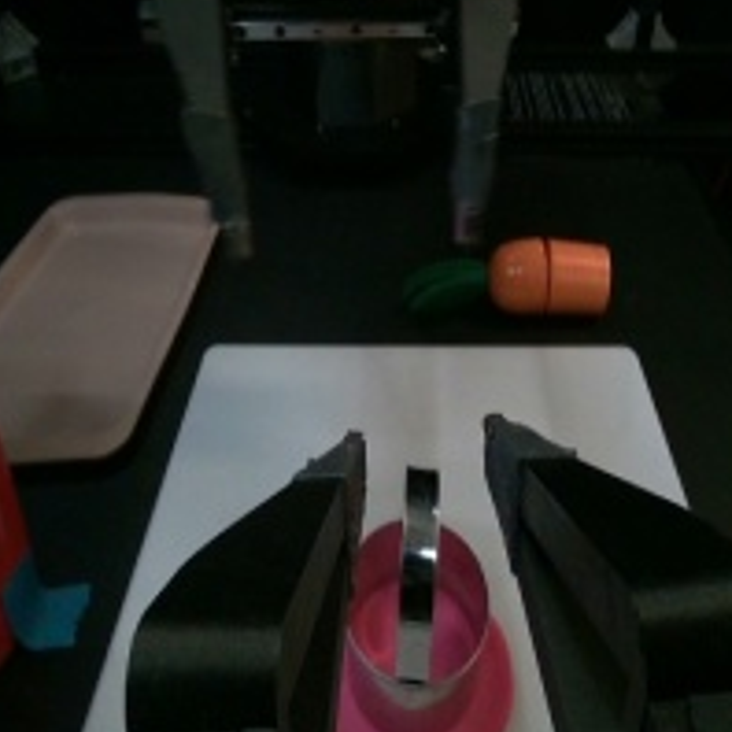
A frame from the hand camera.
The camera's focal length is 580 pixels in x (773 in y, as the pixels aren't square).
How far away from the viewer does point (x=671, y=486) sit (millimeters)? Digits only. 274
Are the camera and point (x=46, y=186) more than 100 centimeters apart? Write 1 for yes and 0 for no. 0
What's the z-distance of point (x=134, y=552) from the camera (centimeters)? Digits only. 27.3
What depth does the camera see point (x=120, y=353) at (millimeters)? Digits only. 361
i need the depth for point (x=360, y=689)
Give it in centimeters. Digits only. 20.6
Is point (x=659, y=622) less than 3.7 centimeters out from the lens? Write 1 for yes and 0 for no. 0
